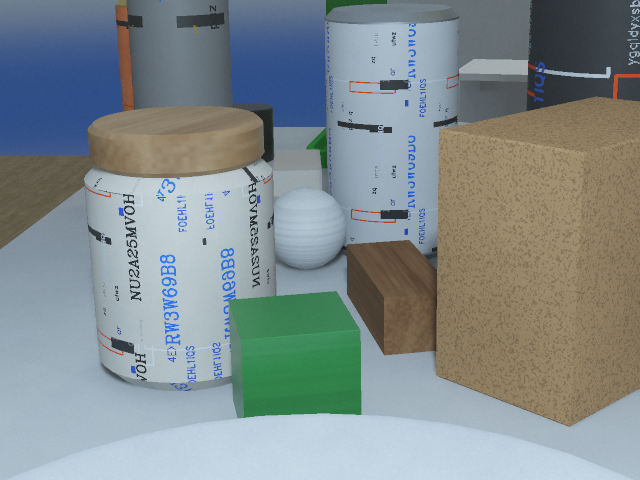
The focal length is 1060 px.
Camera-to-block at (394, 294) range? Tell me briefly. It's roughly 40.9 centimetres from the lens.
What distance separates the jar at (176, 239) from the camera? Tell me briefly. About 36.2 centimetres from the camera.
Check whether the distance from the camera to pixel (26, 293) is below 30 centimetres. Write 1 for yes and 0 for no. 0
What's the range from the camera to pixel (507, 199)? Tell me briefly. Somewhere near 34.9 centimetres.
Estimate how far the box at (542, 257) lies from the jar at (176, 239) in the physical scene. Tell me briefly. ~12.3 centimetres
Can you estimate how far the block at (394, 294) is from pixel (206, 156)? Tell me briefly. Roughly 9.7 centimetres.
